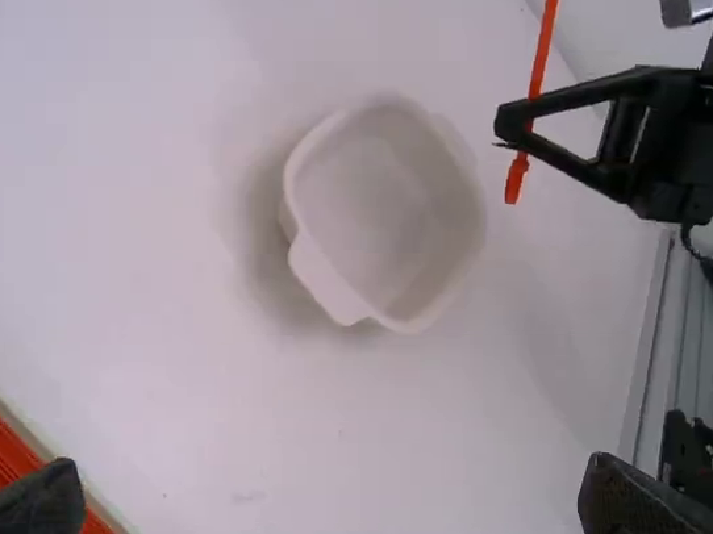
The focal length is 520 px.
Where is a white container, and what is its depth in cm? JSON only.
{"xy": [382, 216], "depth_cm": 40.2}
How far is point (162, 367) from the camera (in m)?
0.263
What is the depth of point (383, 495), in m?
0.321
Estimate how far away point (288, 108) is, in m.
0.380
